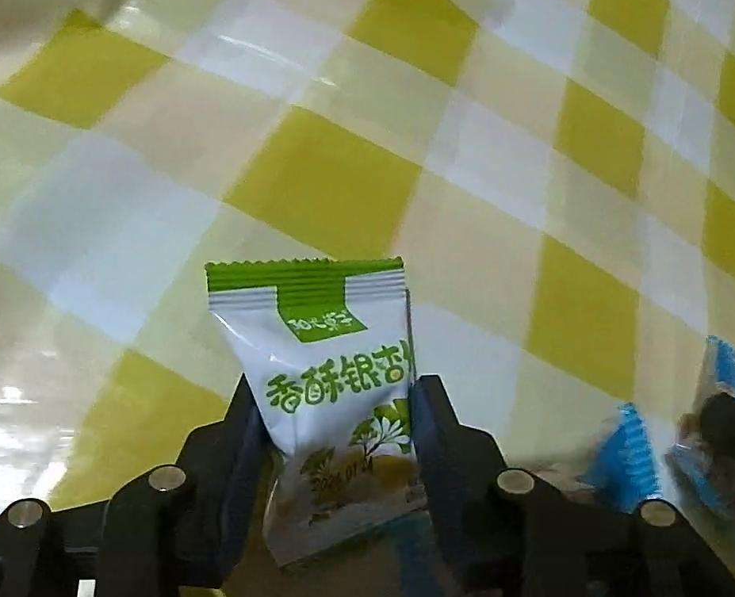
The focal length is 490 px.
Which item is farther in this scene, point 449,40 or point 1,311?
point 449,40

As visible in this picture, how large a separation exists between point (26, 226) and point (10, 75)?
74 mm

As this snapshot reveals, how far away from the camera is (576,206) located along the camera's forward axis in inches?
7.87

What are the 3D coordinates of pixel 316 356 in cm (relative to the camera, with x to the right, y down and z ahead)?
(-1.1, 1.3, 10.5)

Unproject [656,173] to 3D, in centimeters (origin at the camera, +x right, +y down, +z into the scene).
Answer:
(15.9, -6.5, 22.8)

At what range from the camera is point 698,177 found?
236mm

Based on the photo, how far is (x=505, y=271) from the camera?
0.564 feet

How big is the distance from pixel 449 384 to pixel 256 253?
0.070 m

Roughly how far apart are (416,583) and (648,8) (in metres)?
0.328

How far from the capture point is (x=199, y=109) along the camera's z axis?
158 millimetres

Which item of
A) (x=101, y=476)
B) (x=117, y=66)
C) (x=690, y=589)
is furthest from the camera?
(x=117, y=66)

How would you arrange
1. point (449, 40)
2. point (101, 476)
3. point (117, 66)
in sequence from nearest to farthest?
point (101, 476) < point (117, 66) < point (449, 40)

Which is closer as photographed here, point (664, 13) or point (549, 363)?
point (549, 363)

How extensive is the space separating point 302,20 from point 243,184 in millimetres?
94

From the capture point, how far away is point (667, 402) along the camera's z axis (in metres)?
0.173

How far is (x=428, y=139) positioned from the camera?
7.36 inches

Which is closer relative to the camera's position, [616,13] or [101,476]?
[101,476]

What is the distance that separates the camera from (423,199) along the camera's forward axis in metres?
0.174

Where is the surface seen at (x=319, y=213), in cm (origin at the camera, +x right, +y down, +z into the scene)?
(-1.6, -2.7, 15.7)

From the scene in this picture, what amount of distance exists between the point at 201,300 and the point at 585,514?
10.9 centimetres

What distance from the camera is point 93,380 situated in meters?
0.112

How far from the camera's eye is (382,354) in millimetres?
113

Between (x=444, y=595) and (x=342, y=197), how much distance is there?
0.425 feet
